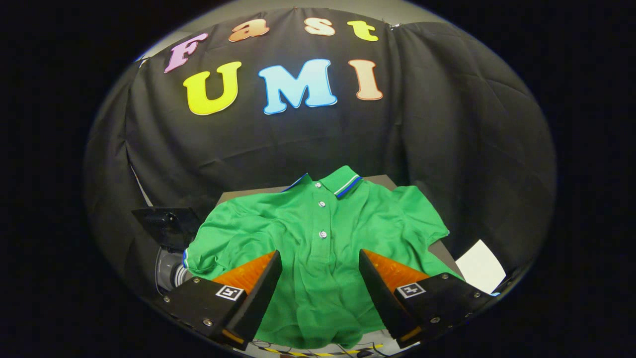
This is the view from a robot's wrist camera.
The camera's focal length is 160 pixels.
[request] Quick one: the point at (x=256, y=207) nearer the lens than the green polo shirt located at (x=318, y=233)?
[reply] Nope
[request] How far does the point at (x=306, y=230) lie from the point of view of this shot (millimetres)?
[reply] It's 197 millimetres away.
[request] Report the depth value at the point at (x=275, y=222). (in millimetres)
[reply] Its depth is about 214 millimetres.
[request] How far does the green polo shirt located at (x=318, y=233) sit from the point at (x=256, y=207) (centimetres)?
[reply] The distance is about 10.9 centimetres.
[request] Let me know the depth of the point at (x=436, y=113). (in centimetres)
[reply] 59.7 centimetres.
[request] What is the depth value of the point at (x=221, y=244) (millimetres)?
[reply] Depth: 179 millimetres.
